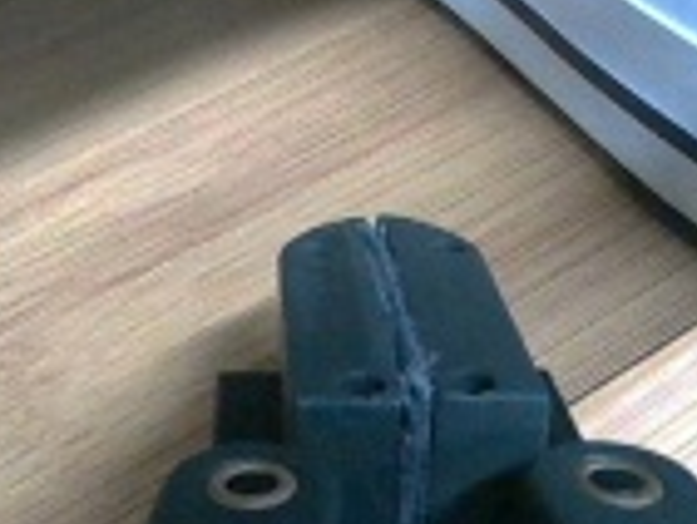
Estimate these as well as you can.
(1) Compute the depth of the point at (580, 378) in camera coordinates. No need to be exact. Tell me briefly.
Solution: The range from the camera to the point at (580, 378) is 0.11 m.
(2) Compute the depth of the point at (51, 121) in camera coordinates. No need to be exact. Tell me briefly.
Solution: The range from the camera to the point at (51, 121) is 0.14 m.
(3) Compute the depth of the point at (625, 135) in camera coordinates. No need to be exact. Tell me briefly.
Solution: The range from the camera to the point at (625, 135) is 0.12 m.
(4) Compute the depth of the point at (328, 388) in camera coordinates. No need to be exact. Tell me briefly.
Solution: The range from the camera to the point at (328, 388) is 0.07 m.
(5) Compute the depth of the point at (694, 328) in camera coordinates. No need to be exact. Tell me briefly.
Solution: The range from the camera to the point at (694, 328) is 0.11 m.
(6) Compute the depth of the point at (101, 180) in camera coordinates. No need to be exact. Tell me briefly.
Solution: The range from the camera to the point at (101, 180) is 0.13 m.
